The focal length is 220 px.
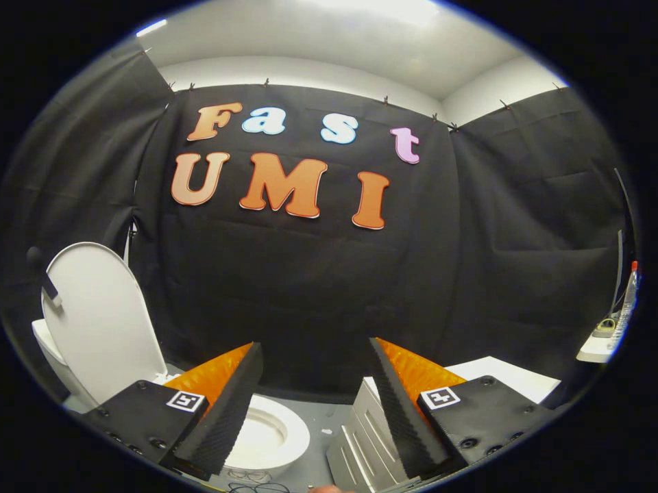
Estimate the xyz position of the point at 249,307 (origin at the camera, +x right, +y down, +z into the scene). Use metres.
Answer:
(-0.418, 0.375, 1.082)

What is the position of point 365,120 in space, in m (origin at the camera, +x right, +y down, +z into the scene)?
(0.237, -0.889, 1.130)

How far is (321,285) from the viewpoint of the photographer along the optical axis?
1096 millimetres

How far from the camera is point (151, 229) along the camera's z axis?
3.359 feet

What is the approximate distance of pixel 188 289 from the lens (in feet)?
3.52

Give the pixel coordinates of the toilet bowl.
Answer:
(277, 431)

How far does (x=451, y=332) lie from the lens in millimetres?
1138

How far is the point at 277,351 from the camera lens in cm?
109.5

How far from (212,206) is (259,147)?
0.45 m

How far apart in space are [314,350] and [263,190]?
103.1cm

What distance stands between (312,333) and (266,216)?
0.75 meters

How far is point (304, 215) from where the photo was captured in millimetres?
1086

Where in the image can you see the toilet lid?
[101,322]

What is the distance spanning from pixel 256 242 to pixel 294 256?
20.8 cm

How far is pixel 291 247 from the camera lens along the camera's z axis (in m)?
1.09

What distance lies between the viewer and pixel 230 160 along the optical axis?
105.2 cm
